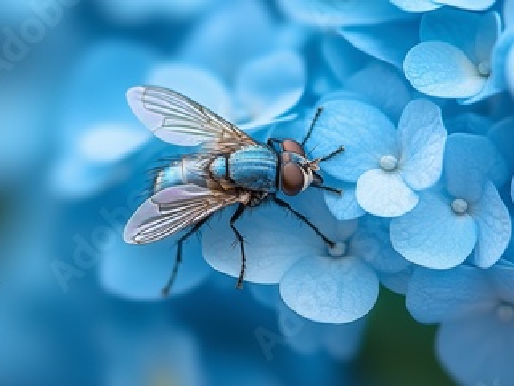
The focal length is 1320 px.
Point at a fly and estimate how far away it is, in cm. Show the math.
Position in the image: (214, 172)
Edges: (161, 169), (339, 190)
Apparent size = √((339 - 161)² + (190 - 169)²) = 179 px
Actual size ≈ 1.0 cm
Depth = focal length × actual size / apparent size = 1320 × 1.0 / 179 = 7.4 cm
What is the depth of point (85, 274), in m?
0.08
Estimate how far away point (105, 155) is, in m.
0.08
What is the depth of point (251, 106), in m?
0.08
